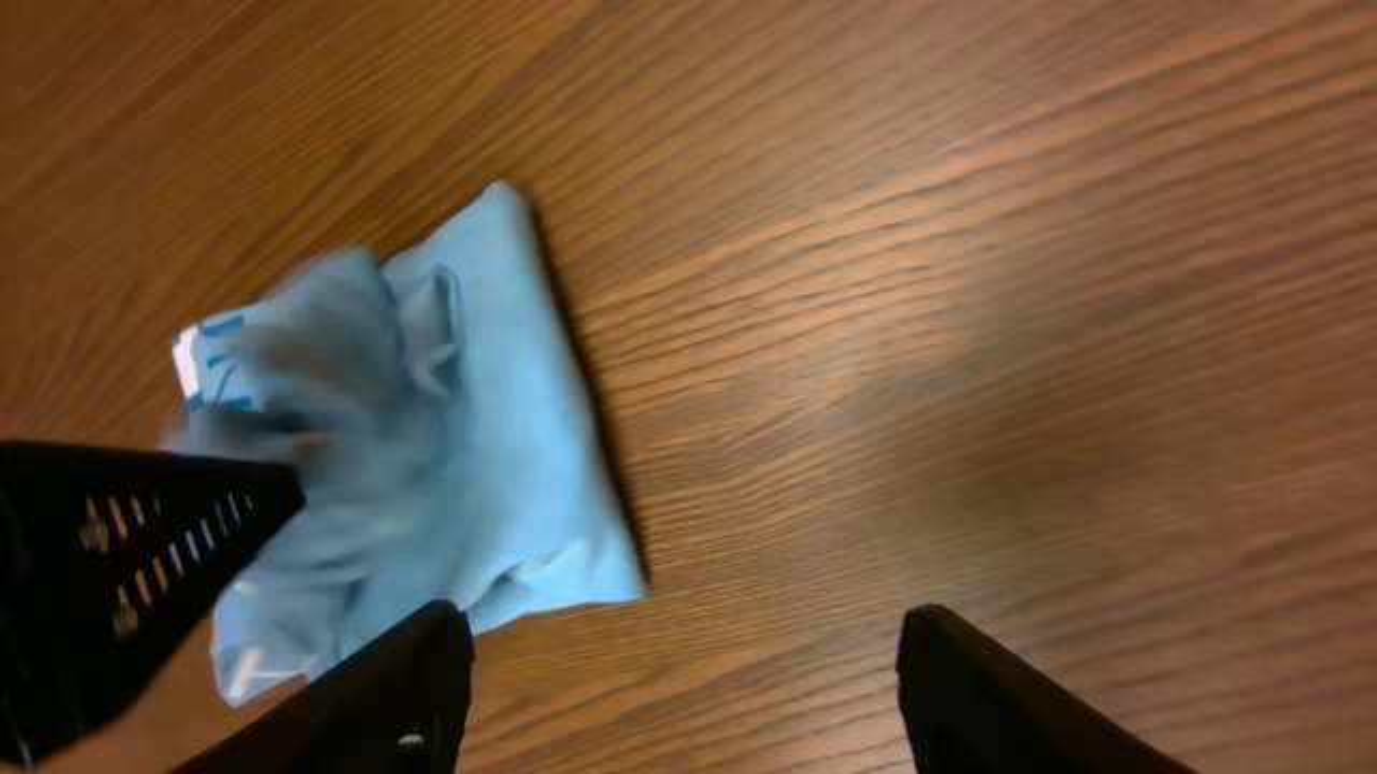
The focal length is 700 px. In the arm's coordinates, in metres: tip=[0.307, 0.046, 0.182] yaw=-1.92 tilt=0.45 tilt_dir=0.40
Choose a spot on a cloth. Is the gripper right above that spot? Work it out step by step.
Cloth: pixel (390, 377)
Spot straight below the gripper: (837, 424)
Offset right in the picture ≈ -0.193 m
Offset up in the picture ≈ 0.015 m
Picture right, in the arm's axes = (cos(yaw), sin(yaw)) = (cos(-1.92), sin(-1.92)) = (-0.342, -0.940)
Picture up, in the arm's axes = (-sin(yaw), cos(yaw)) = (0.940, -0.342)
Move = offset right * picture right + offset up * picture up = -0.193 * (-0.342, -0.940) + 0.015 * (0.940, -0.342) = (0.080, 0.176) m
New position = tip + move = (0.307, 0.046) + (0.080, 0.176) = (0.387, 0.222) m
Length of the move = sqrt(0.080^2 + 0.176^2) = 0.193 m
Lined up (within 0.02 m)? 0.193 >= 0.02, so no
